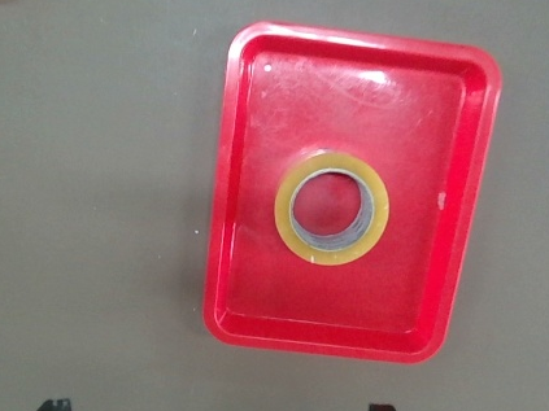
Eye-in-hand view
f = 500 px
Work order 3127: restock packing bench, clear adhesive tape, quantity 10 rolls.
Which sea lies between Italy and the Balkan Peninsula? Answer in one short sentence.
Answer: The Adriatic Sea lies between Italy and the Balkan Peninsula.
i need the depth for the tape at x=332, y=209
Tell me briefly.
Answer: Roughly 540 millimetres.
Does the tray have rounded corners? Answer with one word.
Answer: Yes
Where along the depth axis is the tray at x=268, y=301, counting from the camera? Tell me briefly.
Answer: About 558 millimetres from the camera.
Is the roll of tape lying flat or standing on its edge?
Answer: The roll of tape is lying flat.
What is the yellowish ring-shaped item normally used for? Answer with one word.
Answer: Sticking
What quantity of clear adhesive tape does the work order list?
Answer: 10 rolls
